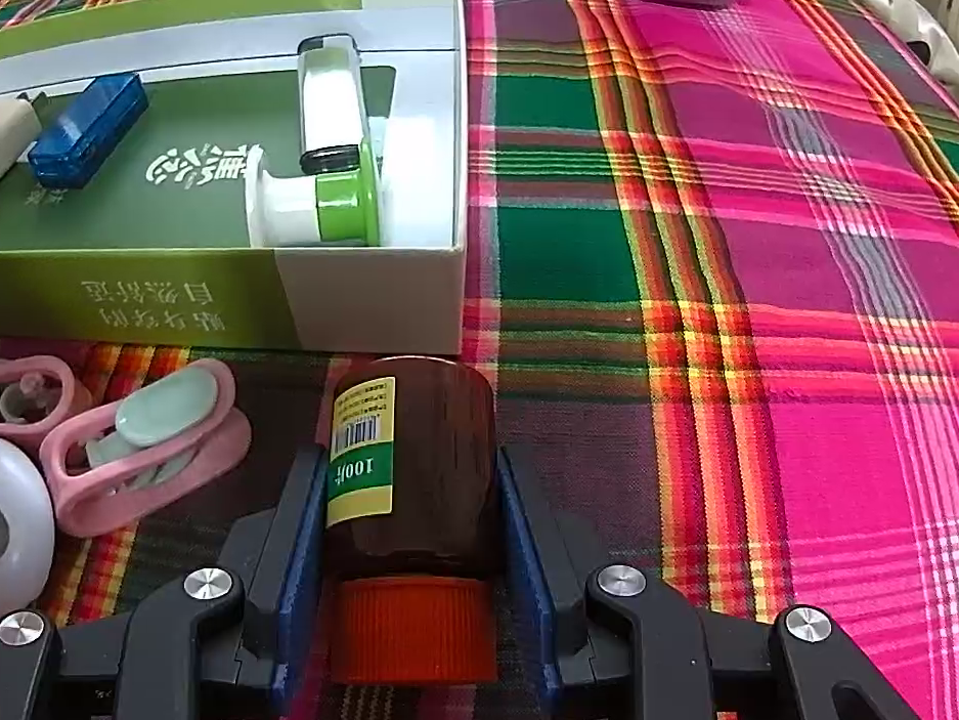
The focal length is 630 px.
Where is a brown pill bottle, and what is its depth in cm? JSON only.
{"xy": [412, 515], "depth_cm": 9.4}
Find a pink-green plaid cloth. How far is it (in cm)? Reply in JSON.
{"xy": [777, 331], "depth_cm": 14.7}
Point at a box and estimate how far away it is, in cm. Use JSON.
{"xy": [140, 257], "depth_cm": 12.6}
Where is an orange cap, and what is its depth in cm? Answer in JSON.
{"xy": [407, 627], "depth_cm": 8.9}
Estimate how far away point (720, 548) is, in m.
0.114
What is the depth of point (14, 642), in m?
0.061
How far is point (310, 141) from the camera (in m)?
0.185
